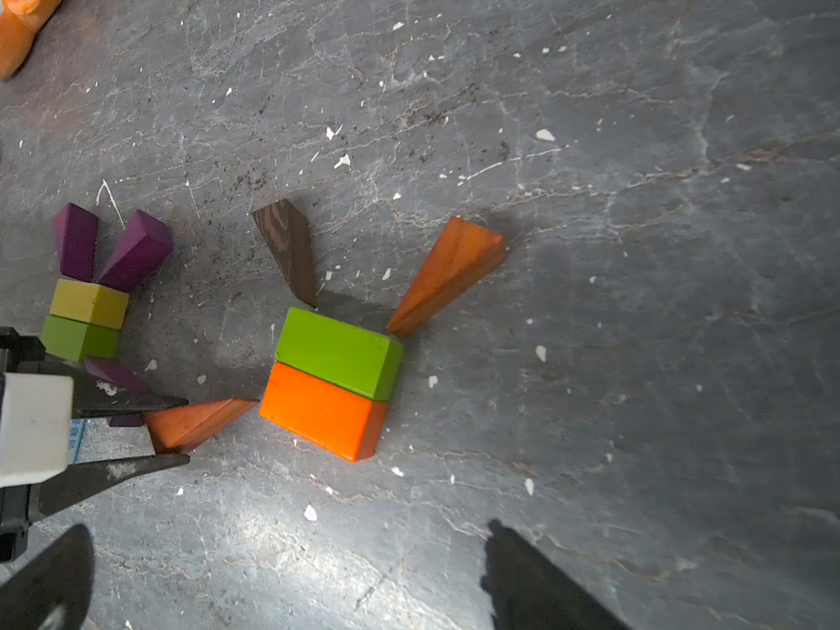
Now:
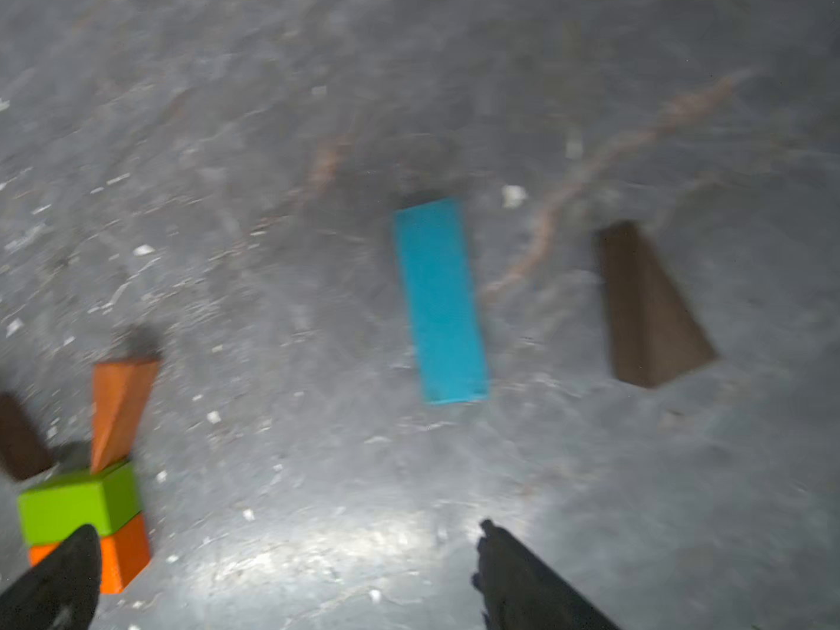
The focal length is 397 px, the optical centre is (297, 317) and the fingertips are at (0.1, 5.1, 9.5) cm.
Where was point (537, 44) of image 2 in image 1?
out of view
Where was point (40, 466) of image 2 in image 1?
[308, 299]
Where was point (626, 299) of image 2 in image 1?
out of view
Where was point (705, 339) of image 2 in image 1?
out of view
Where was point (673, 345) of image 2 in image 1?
out of view
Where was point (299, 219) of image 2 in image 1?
[831, 169]
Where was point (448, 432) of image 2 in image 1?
out of view
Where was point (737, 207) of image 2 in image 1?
out of view
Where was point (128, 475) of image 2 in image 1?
[399, 356]
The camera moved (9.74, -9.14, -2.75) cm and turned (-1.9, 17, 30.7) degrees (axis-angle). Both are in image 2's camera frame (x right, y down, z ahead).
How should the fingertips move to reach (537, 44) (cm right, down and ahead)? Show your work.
In image 1: out of view, so can't triangulate
Estimated depth ≈ 19.3 cm
Right of the camera ≈ 11.8 cm
Down from the camera ≈ -12.4 cm
Offset = (right, down, depth) − fingertips = (11.8, -12.4, 19.3) − (0.1, 5.1, 9.5) = (11.7, -17.5, 9.8) cm
Between the fingers? no
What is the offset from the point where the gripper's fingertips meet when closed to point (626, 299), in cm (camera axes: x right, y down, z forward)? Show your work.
In image 1: out of view, so can't triangulate
Estimated depth ≈ 17.4 cm
Right of the camera = (x − centre x) × depth / focal length = (626 − 297) × 17.4 / 397 = 14.4 cm
Down from the camera = (y − centre y) × depth / focal length = (299 − 317) × 17.4 / 397 = -0.8 cm
Offset = (right, down, depth) − fingertips = (14.4, -0.8, 17.4) − (0.1, 5.1, 9.5) = (14.3, -5.9, 7.9) cm
Between the fingers? no
